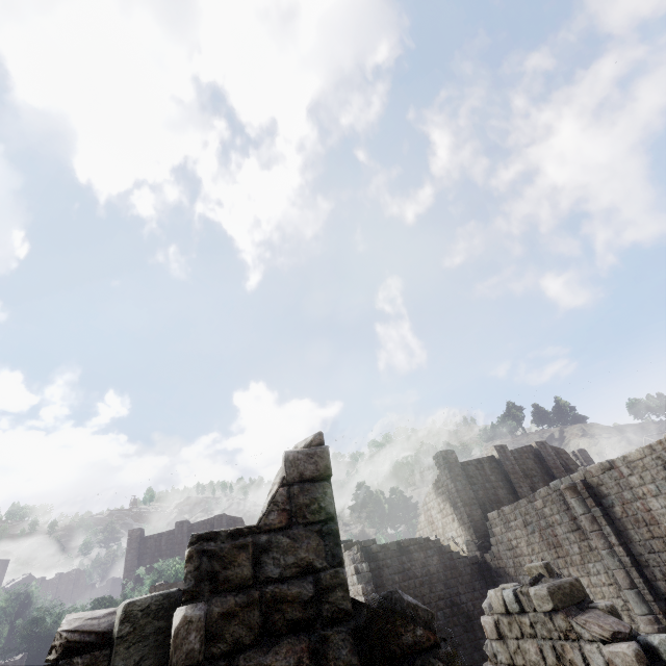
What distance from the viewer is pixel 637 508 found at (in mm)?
13102

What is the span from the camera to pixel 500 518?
65.3ft

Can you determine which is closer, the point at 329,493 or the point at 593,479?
the point at 329,493

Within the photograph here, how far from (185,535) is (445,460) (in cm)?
3070

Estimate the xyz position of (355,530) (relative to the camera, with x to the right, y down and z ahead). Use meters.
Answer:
(5.14, 45.30, 76.50)

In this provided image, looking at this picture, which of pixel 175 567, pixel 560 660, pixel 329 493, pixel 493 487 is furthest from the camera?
pixel 175 567

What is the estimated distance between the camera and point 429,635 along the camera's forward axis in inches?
115

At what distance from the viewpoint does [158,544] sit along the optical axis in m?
37.0

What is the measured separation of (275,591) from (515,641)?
7.23 metres

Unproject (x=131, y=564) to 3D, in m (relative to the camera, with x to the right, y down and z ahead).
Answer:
(-21.47, 24.68, 35.50)

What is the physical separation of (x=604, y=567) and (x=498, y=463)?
12298mm

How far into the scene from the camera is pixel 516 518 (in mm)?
18656

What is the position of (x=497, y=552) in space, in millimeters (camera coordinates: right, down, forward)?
(9968, 13238, 20125)

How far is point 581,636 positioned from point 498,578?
18527 mm

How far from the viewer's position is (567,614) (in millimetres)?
5777

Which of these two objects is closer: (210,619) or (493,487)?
(210,619)

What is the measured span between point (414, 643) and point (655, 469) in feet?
49.7

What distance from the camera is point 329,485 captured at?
10.8 ft

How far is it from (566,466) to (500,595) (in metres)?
26.9

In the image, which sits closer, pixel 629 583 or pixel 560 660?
pixel 560 660

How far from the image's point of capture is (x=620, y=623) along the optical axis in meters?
5.27

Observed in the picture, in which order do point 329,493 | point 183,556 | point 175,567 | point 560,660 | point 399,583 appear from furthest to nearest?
1. point 183,556
2. point 175,567
3. point 399,583
4. point 560,660
5. point 329,493

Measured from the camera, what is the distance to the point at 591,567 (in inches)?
583
